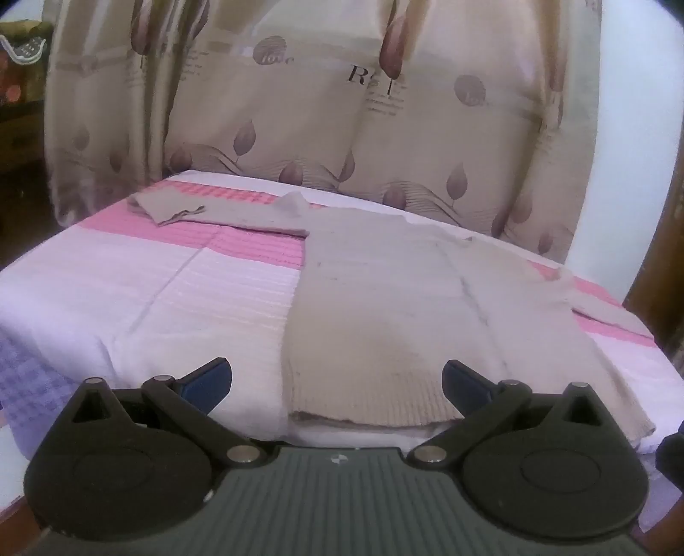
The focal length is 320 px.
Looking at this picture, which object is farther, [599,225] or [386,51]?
[599,225]

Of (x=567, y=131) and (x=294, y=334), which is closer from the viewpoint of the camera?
(x=294, y=334)

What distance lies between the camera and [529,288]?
18.63 inches

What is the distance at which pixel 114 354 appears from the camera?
18.3 centimetres

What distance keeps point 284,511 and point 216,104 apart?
0.774 meters

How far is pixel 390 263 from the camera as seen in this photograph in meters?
0.418

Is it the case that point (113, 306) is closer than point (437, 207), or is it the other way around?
point (113, 306)

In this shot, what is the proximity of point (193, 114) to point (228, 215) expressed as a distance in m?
0.363

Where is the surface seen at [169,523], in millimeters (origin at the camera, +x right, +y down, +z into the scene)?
(-29, 40, 37)

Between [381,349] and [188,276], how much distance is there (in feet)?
0.657

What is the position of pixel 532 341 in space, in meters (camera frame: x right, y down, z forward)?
(0.228, 0.063, 0.328)

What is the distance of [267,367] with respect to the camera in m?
0.217

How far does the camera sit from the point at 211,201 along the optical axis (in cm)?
49.2

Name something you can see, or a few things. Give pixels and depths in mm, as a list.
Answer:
- small beige knit sweater (385, 308): 315 mm

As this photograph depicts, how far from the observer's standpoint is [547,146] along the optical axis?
1.850 feet

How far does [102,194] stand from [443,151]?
3.031 feet

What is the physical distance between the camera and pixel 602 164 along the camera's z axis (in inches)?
23.50

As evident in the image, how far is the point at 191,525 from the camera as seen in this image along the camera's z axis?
38 mm
